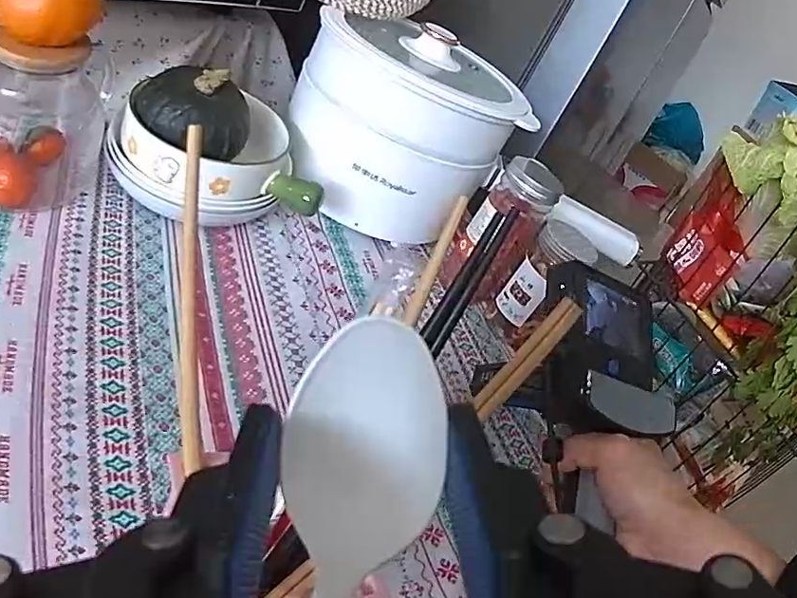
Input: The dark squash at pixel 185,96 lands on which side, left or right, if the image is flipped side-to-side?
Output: right
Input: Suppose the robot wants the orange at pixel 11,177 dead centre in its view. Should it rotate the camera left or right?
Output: left
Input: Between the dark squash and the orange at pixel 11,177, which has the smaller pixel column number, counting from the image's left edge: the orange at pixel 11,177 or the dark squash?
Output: the orange
